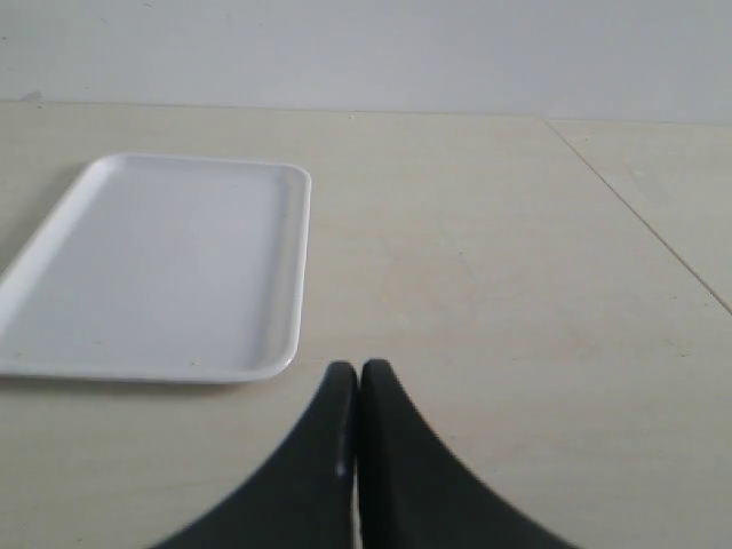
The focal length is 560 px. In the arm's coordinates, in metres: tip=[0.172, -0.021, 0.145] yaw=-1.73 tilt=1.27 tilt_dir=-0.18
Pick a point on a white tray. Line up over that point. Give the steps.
White tray: pixel (164, 271)
Going straight down, the gripper lands: below the picture
Gap right in the picture ≈ -0.131 m
Gap up in the picture ≈ 0.240 m
Picture right, in the arm's axes = (cos(yaw), sin(yaw)) = (cos(-1.73), sin(-1.73)) = (-0.159, -0.987)
Picture up, in the arm's axes = (-sin(yaw), cos(yaw)) = (0.987, -0.159)
Move = gap right * picture right + gap up * picture up = -0.131 * (-0.159, -0.987) + 0.240 * (0.987, -0.159) = (0.258, 0.091) m
Goal = tip + move = (0.172, -0.021) + (0.258, 0.091) = (0.430, 0.070) m
Distance to move = sqrt(0.258^2 + 0.091^2) = 0.274 m
Already lined up (within 0.02 m)? 0.274 >= 0.02, so no
